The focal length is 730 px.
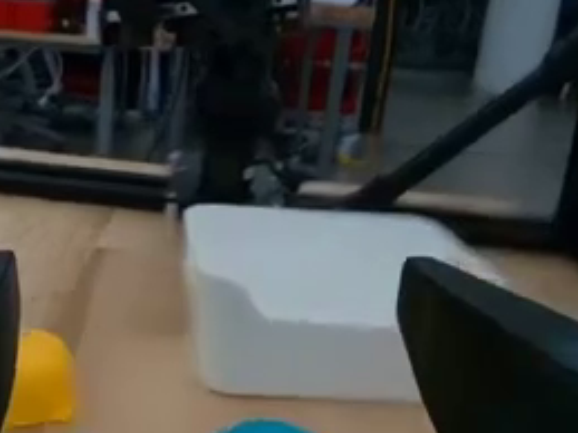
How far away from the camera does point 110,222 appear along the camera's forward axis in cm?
69.6

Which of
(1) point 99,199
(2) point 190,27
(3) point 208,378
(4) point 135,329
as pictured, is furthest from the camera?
(1) point 99,199

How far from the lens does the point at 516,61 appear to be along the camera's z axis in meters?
4.60

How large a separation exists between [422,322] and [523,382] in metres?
0.02

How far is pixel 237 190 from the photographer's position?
754 mm

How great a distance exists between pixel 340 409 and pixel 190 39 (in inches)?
12.75

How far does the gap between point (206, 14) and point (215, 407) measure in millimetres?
293

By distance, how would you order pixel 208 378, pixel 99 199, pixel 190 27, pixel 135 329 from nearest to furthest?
pixel 208 378 < pixel 135 329 < pixel 190 27 < pixel 99 199

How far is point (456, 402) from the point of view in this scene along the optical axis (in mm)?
98

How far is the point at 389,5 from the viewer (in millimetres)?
3895

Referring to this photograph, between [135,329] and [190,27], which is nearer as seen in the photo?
[135,329]

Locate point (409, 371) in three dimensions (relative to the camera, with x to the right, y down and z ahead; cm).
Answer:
(6.9, 9.3, 46.1)

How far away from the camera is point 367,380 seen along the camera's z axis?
0.46 metres

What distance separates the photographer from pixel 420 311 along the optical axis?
0.11 m

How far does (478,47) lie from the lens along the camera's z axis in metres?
4.64

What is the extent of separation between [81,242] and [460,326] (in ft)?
1.90

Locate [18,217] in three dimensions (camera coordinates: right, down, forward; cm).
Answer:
(-26.0, 0.2, 66.5)

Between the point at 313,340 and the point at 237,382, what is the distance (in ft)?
0.17

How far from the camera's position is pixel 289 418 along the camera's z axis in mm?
436

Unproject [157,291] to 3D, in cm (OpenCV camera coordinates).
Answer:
(-10.5, 5.9, 56.7)

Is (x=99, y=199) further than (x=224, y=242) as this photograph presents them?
Yes

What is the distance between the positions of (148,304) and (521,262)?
0.39 metres

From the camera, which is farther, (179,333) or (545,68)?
(545,68)
